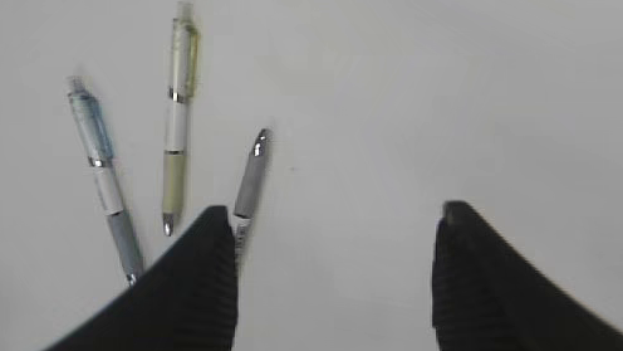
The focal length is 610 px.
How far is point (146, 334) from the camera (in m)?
0.075
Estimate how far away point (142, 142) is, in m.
0.401
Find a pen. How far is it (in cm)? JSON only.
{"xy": [185, 33], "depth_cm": 38.6}
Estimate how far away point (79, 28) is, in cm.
40.9
